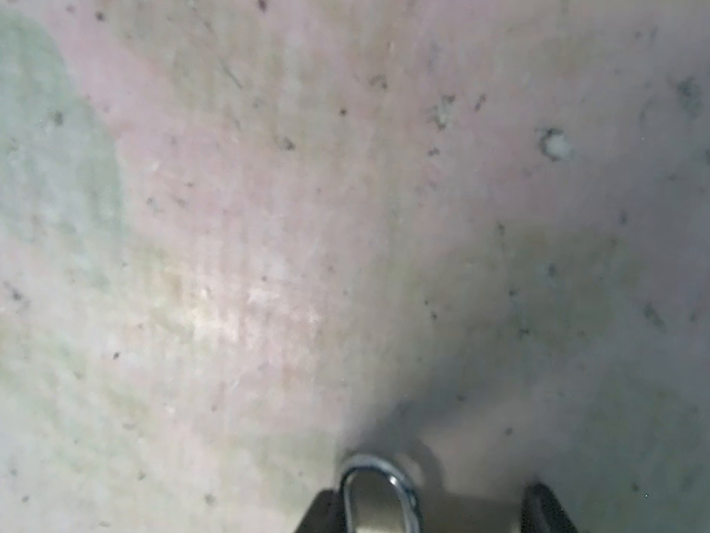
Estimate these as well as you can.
[request] The worktop at (238, 142) — depth in meters? A rough figure will do.
[reply] 0.08 m
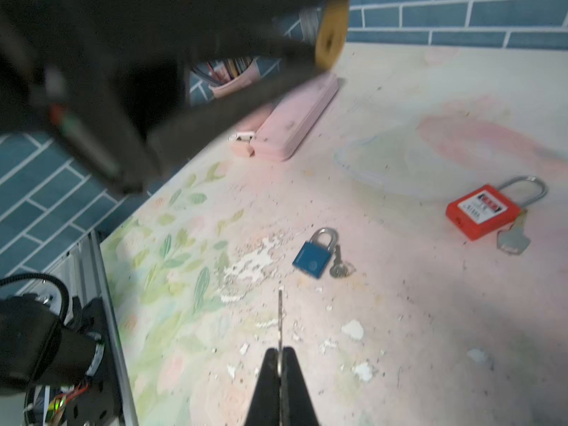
[request] Pixel (361, 34) — depth in meters? A rough figure will do.
[reply] 0.60 m
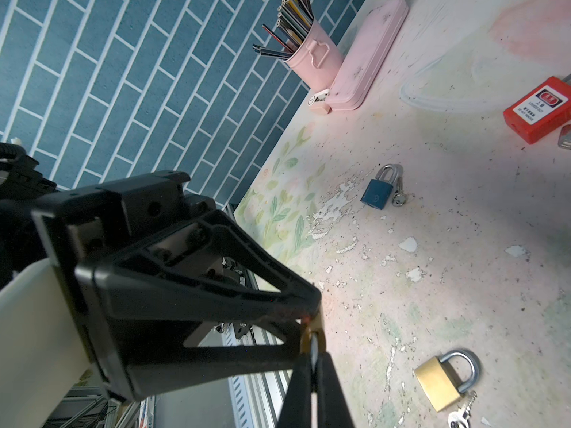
[request] The small blue padlock at (376, 191) — depth in meters? A rough figure will do.
[reply] 0.34 m
